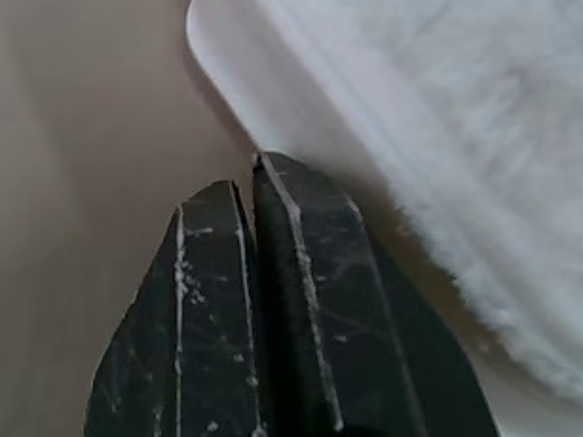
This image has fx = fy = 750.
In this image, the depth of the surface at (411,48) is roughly 95 millimetres.
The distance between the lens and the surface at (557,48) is 102 millimetres.
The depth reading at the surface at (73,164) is 115 millimetres.
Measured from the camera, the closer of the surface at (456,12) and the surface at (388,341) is the surface at (388,341).
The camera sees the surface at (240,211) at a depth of 83 millimetres.
